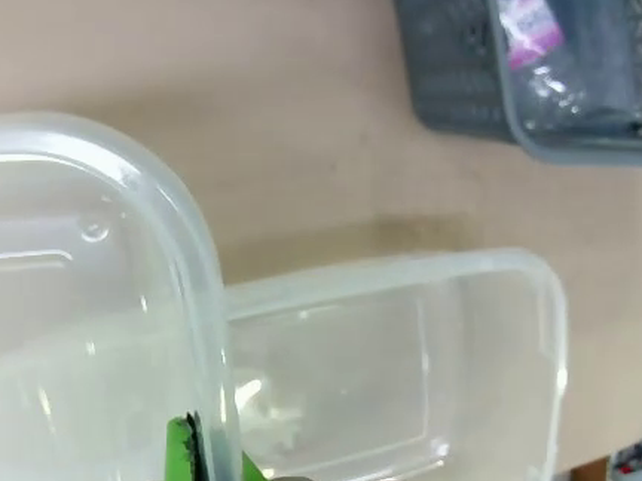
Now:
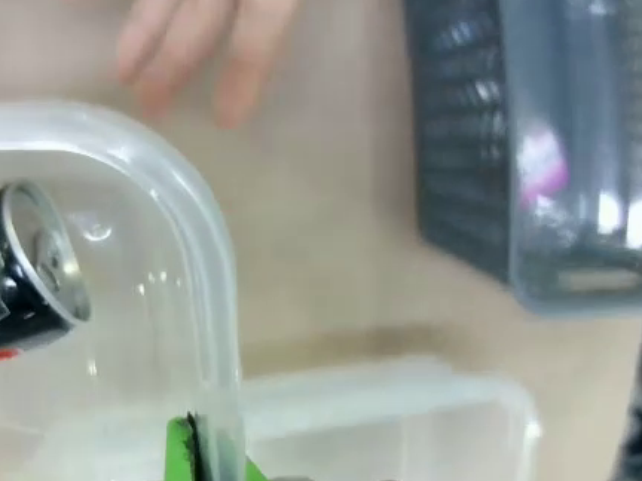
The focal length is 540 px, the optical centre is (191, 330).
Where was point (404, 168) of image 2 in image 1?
[385, 41]
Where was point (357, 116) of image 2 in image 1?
out of view
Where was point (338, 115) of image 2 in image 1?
out of view
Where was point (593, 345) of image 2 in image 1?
[624, 239]
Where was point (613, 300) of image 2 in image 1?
[631, 146]
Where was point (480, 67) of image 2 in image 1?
out of view
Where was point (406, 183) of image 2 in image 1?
[389, 56]
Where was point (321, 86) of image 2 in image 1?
out of view
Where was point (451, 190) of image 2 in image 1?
[432, 47]
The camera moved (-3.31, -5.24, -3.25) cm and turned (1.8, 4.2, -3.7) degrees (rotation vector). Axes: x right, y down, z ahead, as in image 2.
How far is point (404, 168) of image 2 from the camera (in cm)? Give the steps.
Same point in image 1: (385, 41)
Lens distortion: too large to triangulate
Estimated depth ~ 32.7 cm
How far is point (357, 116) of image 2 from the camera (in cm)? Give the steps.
Same point in image 1: out of view, so can't triangulate
Estimated depth ~ 31.5 cm
